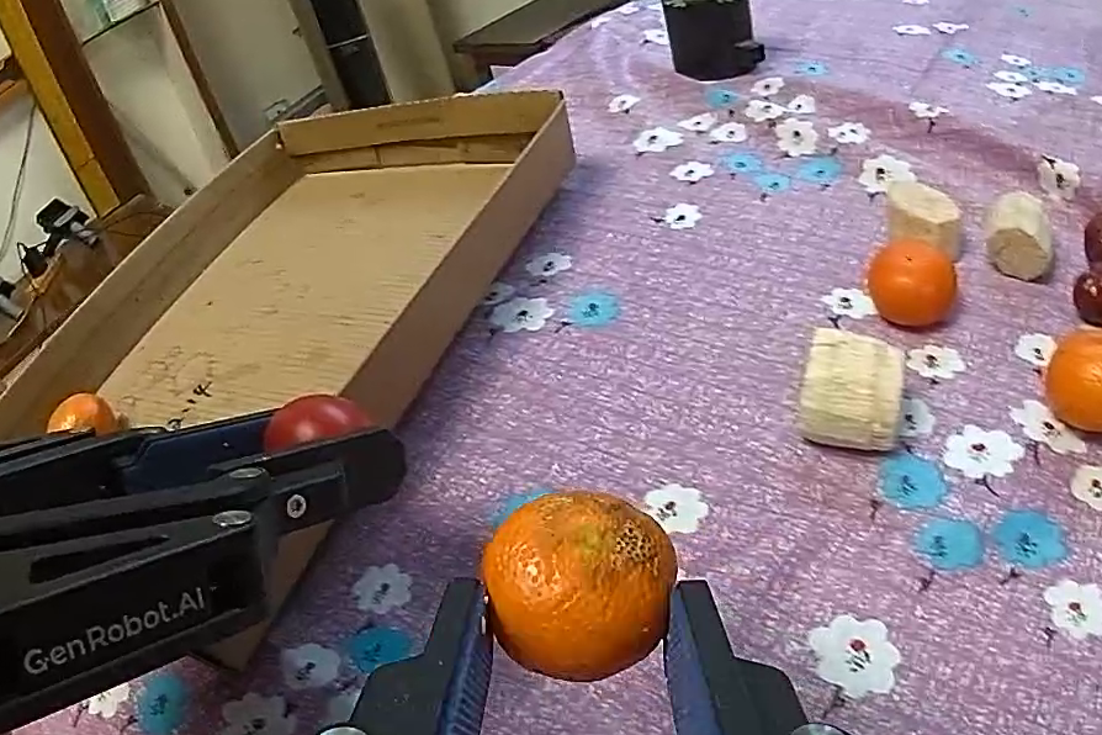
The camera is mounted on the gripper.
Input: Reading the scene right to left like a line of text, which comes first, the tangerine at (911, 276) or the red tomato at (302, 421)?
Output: the tangerine
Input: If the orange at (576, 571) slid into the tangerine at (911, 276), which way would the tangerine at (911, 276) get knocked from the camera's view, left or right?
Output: right
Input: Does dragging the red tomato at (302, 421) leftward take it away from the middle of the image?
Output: yes
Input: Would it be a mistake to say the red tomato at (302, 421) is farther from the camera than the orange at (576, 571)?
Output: no
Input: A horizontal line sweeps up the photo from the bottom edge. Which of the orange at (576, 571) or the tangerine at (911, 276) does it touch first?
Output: the orange
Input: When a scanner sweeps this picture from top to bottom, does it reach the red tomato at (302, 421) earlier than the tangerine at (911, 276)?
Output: no
